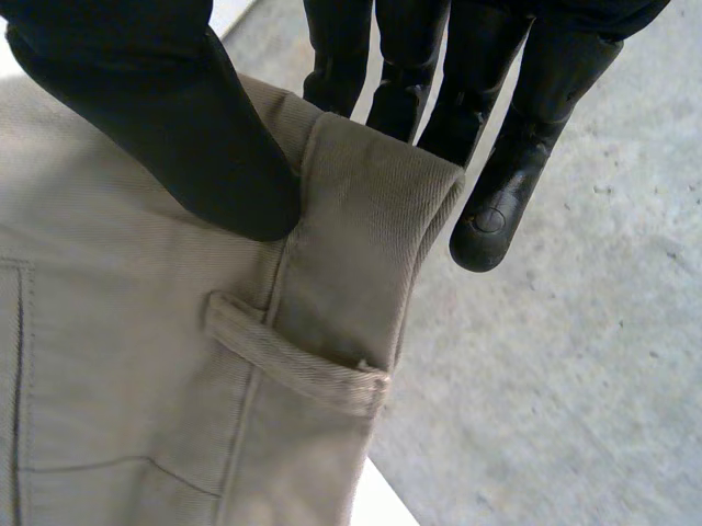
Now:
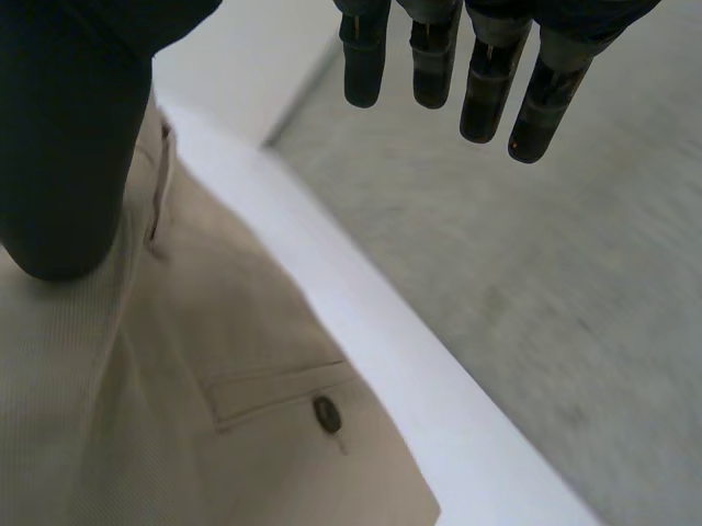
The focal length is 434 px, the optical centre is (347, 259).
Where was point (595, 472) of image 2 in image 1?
[392, 451]
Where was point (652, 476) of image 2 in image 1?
[428, 452]
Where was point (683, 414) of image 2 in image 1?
[452, 408]
